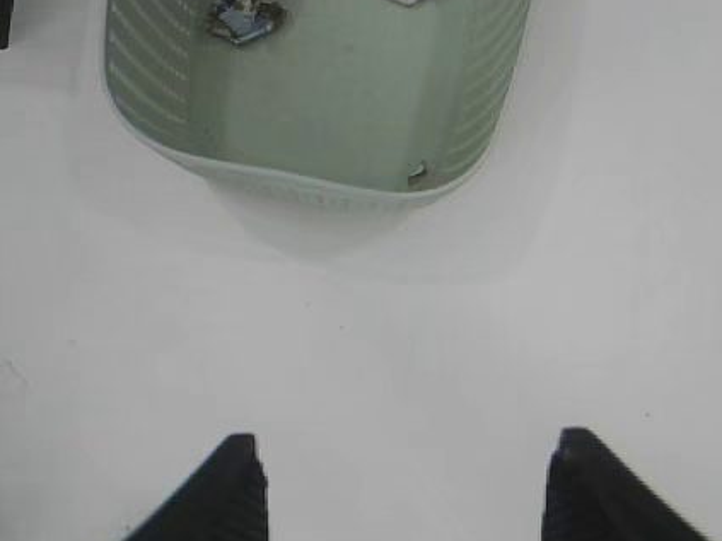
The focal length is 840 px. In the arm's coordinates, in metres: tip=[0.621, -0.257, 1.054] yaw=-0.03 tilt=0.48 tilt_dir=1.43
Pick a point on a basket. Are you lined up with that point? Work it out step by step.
Basket: pixel (321, 75)
Where the gripper would land: (358, 362)
Error right in the image ≈ -0.017 m
Error up in the image ≈ 0.137 m
Image right, in the arm's axes = (cos(yaw), sin(yaw)) = (cos(-0.03), sin(-0.03)) = (1.000, -0.030)
Image up, in the arm's axes = (-sin(yaw), cos(yaw)) = (0.030, 1.000)
Move = error right * image right + error up * image up = -0.017 * (1.000, -0.030) + 0.137 * (0.030, 1.000) = (-0.013, 0.138) m
Goal = tip + move = (0.621, -0.257) + (-0.013, 0.138) = (0.608, -0.119) m
Length of the move = sqrt((-0.013)^2 + 0.138^2) = 0.139 m
Lined up (within 0.02 m)? 0.139 >= 0.02, so no
